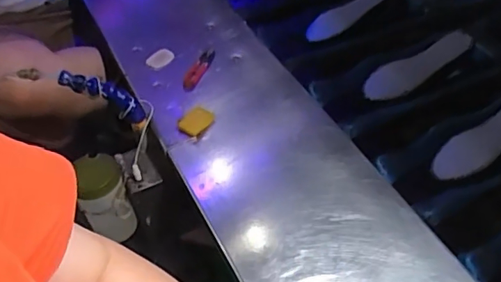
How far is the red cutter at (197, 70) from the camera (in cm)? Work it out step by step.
Edge pixels: (214, 50), (184, 89)
Physical span across the view ~ 8.1 cm
Apparent span = sqrt((214 - 184)**2 + (89 - 50)**2) = 49 px
Focal length ~ 500 px
Depth = focal length * physical span / apparent span = 500 * 8.1 / 49 = 82.7 cm
